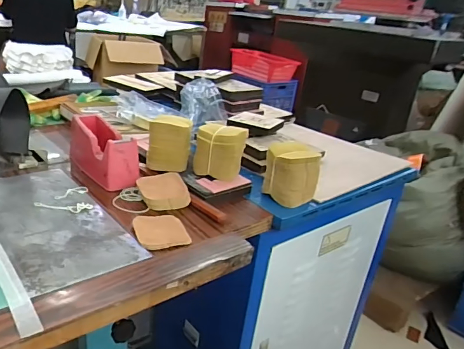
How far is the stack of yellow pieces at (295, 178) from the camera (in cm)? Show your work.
Opposite edges: (291, 140), (291, 208)
Actual span ~ 12.9 cm
Apparent span = 208 - 140 = 68 px
Focal length ~ 410 px
Depth = focal length * actual span / apparent span = 410 * 12.9 / 68 = 77.8 cm
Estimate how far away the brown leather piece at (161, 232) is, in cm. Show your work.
Opposite edges: (134, 234), (188, 232)
Actual span ~ 8.5 cm
Apparent span = sqrt((188 - 134)**2 + (234 - 232)**2) = 54 px
Depth = focal length * actual span / apparent span = 410 * 8.5 / 54 = 64.5 cm
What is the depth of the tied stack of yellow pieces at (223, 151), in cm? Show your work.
Opposite edges: (226, 125), (215, 178)
Actual span ~ 10.7 cm
Apparent span = sqrt((226 - 215)**2 + (178 - 125)**2) = 54 px
Depth = focal length * actual span / apparent span = 410 * 10.7 / 54 = 81.2 cm
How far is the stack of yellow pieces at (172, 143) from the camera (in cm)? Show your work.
Opposite edges: (169, 115), (169, 172)
Actual span ~ 11.4 cm
Apparent span = 172 - 115 = 57 px
Depth = focal length * actual span / apparent span = 410 * 11.4 / 57 = 82.0 cm
